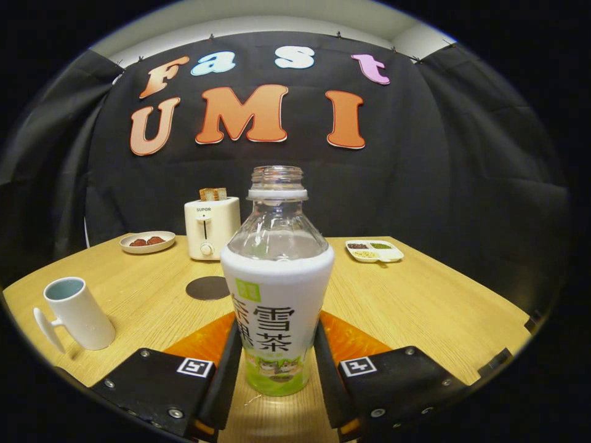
| the divided dish at x=373, y=250 or the toaster at x=211, y=226 nearer camera | the toaster |
| the coaster at x=207, y=288 distance from lens | 32 centimetres |
| direct distance the toaster at x=211, y=226–the coaster at x=207, y=288 | 18 centimetres |
| depth reading for the surface at x=255, y=153 | 67 centimetres |
| farther from viewpoint the surface at x=428, y=131 vs the table at x=421, y=301 | the surface at x=428, y=131 |
| foreground pick, the surface at x=198, y=192 vs the surface at x=178, y=317 | the surface at x=178, y=317 |
